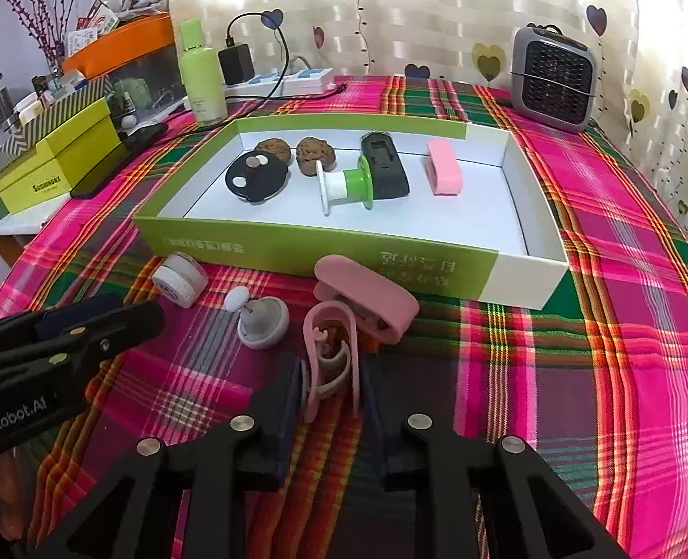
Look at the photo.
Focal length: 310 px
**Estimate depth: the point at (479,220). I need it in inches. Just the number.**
7.2

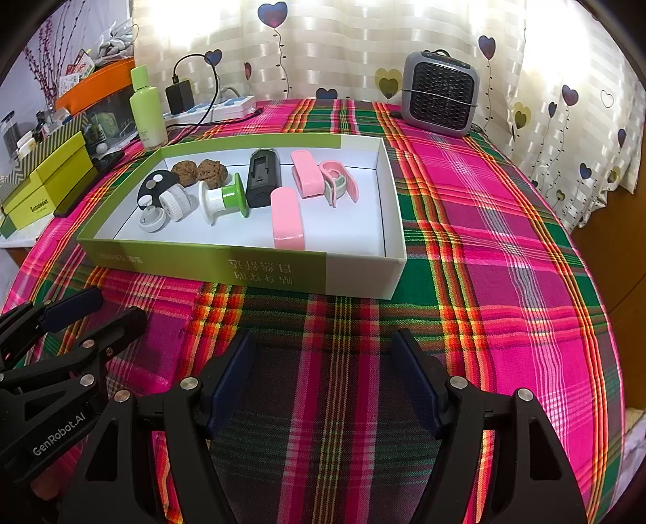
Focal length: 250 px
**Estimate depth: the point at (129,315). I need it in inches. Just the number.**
4.2

